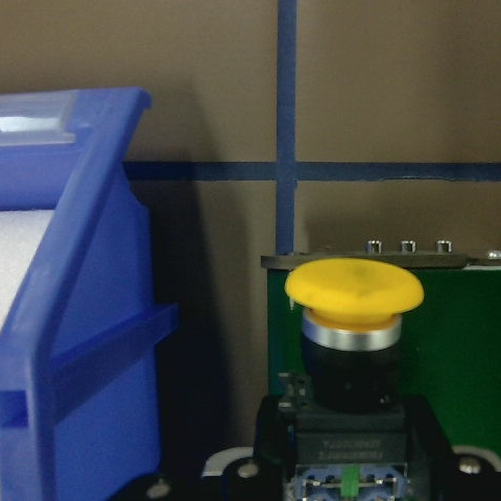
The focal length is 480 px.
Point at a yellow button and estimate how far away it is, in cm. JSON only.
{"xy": [350, 292], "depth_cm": 14.0}
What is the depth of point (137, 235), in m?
0.233
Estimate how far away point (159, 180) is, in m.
0.258
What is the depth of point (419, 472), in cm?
12.9
